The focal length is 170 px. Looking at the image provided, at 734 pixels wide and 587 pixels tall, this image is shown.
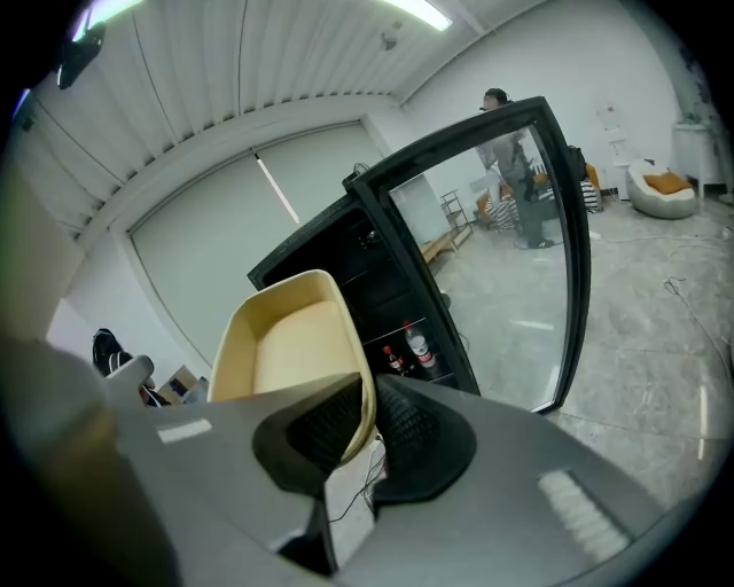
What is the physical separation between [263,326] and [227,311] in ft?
6.44

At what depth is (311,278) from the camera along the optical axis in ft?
0.52

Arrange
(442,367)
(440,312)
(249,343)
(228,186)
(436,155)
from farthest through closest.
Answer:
(228,186) → (442,367) → (440,312) → (436,155) → (249,343)

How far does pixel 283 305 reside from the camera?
0.538ft

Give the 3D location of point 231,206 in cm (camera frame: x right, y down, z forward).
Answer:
(-150.2, -91.5, 146.9)

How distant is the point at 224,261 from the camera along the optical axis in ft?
4.89

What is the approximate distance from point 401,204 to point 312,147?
2506mm

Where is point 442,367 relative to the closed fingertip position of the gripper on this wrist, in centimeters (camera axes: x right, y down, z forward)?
(30.4, 26.1, 54.0)

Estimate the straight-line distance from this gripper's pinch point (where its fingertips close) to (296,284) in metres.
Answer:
0.10

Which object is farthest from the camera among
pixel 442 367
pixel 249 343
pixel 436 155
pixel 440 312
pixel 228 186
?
pixel 228 186

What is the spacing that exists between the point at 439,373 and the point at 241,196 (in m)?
2.36

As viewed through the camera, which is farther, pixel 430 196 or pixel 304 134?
pixel 304 134

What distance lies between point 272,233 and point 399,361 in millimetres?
1861

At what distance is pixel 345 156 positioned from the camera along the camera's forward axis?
2.09m

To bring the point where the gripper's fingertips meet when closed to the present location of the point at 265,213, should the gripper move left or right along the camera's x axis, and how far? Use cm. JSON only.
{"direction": "left", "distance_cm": 116.0}

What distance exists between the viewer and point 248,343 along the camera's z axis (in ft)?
0.49

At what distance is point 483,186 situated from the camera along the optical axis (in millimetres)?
241

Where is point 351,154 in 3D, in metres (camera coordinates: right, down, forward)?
(-0.266, -2.004, 2.134)

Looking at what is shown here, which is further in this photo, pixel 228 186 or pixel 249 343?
pixel 228 186

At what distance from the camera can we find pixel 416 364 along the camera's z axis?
2.266 feet

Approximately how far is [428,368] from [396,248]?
587 mm

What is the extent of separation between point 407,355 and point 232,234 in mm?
2019

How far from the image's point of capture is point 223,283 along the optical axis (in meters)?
1.50

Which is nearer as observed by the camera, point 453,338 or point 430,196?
point 430,196

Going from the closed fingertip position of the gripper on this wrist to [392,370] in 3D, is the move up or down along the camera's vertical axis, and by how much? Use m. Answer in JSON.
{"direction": "down", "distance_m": 0.290}

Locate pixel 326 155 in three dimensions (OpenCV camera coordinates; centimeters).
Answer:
(-58.9, -184.4, 195.6)

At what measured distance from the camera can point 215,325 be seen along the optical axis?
145.9cm
